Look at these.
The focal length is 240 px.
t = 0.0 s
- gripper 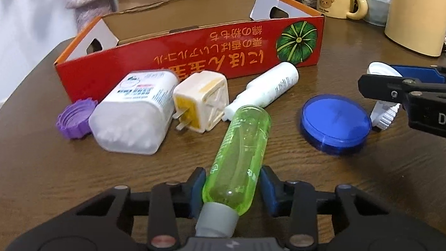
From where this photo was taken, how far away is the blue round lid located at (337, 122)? 7.7 in.
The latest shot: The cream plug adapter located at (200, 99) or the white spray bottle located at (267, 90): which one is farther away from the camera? The white spray bottle.
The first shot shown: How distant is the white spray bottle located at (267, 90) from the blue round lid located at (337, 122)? 2.9 in.
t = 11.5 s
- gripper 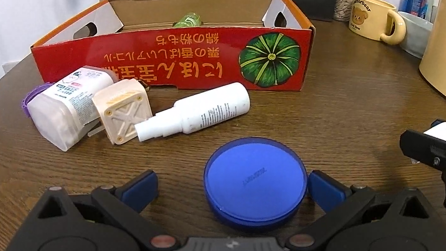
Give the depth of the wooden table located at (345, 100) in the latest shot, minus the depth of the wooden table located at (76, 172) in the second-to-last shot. 2.3 in.
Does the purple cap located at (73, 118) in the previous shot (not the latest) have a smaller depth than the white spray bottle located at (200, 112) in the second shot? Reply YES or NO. NO.
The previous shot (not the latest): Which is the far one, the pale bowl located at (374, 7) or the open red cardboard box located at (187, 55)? The pale bowl.
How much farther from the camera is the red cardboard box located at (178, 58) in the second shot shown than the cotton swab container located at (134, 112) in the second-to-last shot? 1.6 in.
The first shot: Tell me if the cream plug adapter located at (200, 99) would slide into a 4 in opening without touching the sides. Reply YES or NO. YES.
